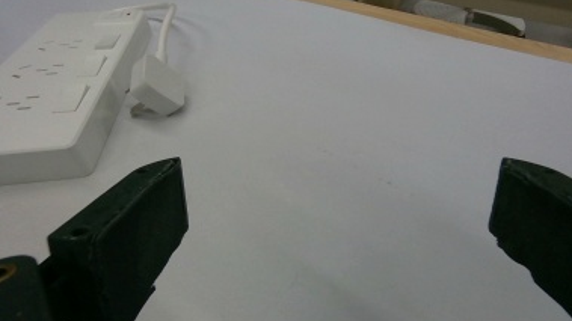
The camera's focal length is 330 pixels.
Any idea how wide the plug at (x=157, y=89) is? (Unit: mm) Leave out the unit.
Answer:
39
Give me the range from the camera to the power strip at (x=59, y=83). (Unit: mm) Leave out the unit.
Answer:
231
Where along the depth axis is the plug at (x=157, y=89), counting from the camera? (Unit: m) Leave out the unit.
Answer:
0.224
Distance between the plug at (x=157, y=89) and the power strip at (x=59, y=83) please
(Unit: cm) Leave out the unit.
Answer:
7.4
